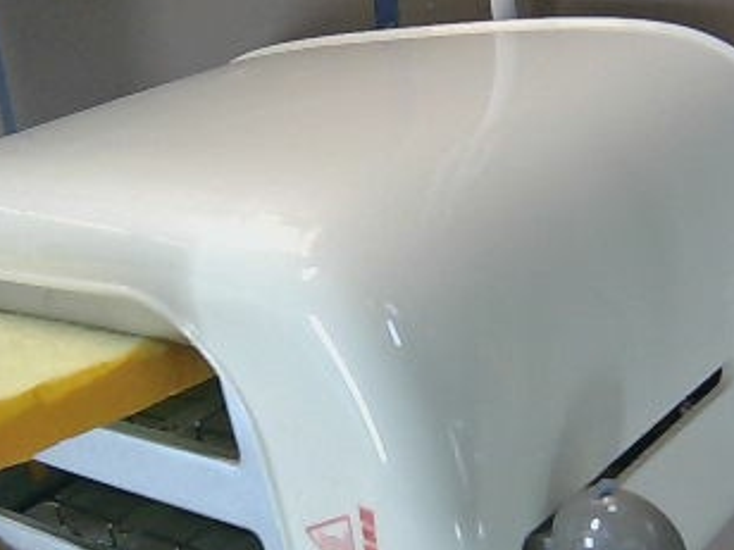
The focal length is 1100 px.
Does point <327, 139> sit beyond the 400 mm mark from the camera?
A: No
B: Yes
A
How far into the scene is point <520, 51>, counting from the camera?
A: 152 mm
B: 44 mm
C: 82 mm
D: 282 mm
D
When you look at this picture and think about how far things are from the camera, which would you say is nearer, point <51, 520> or point <518, 460>?
A: point <518, 460>
B: point <51, 520>
A
From point <518, 460>, how far is point <56, 536>?
A: 160 mm
B: 89 mm
C: 49 mm
A
Say the depth of point <56, 536>.
A: 432 mm
B: 297 mm
B
delta depth point <8, 248> vs point <313, 467>?
A: 46 mm
B: 10 mm
C: 22 mm
D: 97 mm
A
